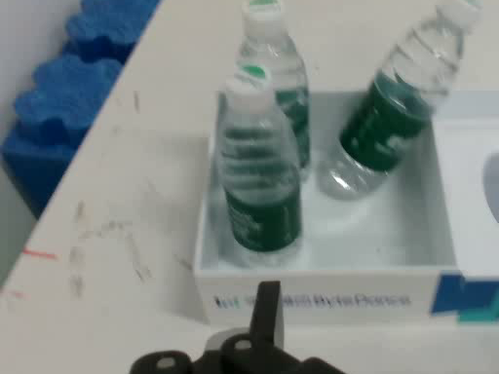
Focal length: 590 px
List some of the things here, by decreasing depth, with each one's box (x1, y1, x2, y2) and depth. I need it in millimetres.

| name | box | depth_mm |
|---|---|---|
| blue foam block | [2, 129, 75, 216] | 725 |
| blue foam block | [15, 55, 122, 148] | 706 |
| clear plastic water bottle | [218, 64, 302, 266] | 409 |

